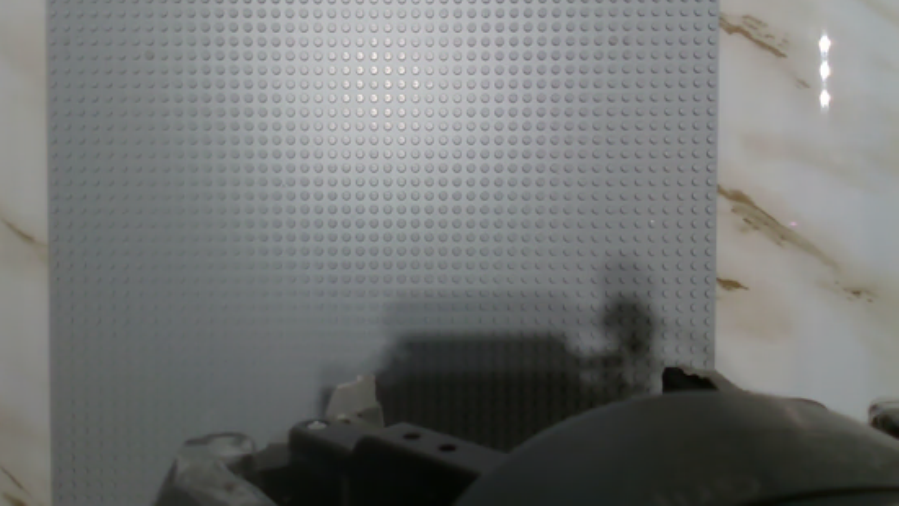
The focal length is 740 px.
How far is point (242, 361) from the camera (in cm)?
42.4
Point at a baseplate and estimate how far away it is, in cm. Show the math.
Pixel: (382, 155)
Edge pixels: (49, 221), (713, 221)
Apparent size = 713 - 49 = 664 px
Real size ≈ 37.9 cm
Distance = focal length × real size / apparent size = 740 × 37.9 / 664 = 42.2 cm
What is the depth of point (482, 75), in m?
0.42
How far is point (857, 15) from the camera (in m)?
0.42
